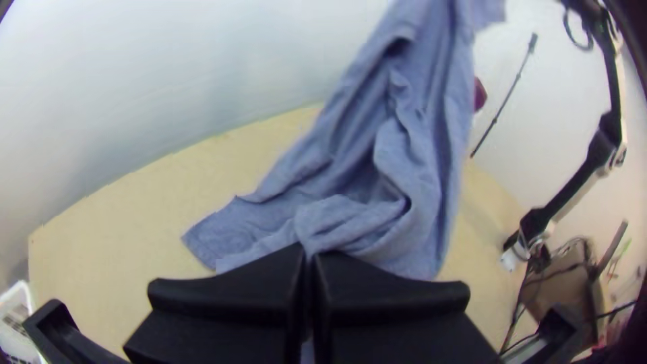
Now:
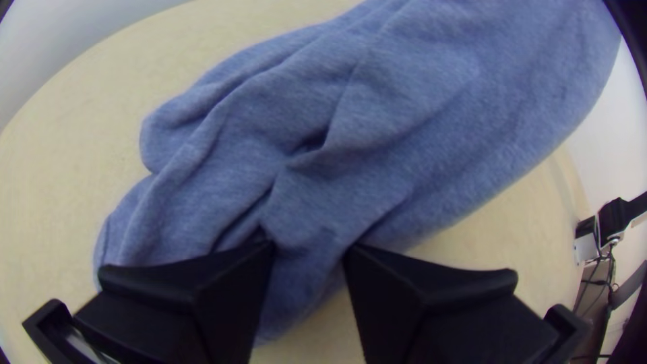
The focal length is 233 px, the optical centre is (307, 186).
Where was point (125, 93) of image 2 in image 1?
[167, 224]
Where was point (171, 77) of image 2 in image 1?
[194, 216]
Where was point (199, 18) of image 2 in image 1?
[197, 169]
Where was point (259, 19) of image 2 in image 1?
[234, 170]
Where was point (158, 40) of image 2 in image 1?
[176, 186]
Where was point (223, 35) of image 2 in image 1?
[216, 185]
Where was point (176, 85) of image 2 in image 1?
[198, 222]
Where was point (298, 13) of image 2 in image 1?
[256, 160]
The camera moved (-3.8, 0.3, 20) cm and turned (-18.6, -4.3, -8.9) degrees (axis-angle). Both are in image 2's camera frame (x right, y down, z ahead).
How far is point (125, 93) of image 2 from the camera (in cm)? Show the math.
Same point in image 1: (167, 224)
Lens distortion: too large to triangulate
Depth ≈ 15.6 cm
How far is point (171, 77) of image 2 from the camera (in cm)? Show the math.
Same point in image 1: (194, 216)
Lens distortion: too large to triangulate
Depth ≈ 16.8 cm
